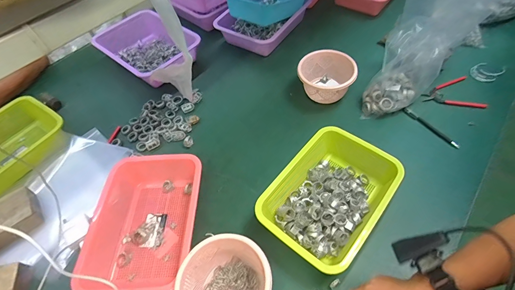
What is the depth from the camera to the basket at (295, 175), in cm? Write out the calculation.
Edge pixels: (373, 145), (293, 251)
True span across the line of sight ≈ 26.5 cm
Apparent span = √((373 − 293)² + (251 − 145)²) = 133 px
Focal length ≈ 300 px
Distance from the camera = focal length × true span ÷ apparent span = 300 × 26.5 ÷ 133 = 59.8 cm
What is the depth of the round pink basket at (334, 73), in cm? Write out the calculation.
Edge pixels: (297, 74), (358, 74)
True span across the line of sight ≈ 16.3 cm
Apparent span = 358 − 297 = 61 px
Distance from the camera = focal length × true span ÷ apparent span = 300 × 16.3 ÷ 61 = 80.2 cm
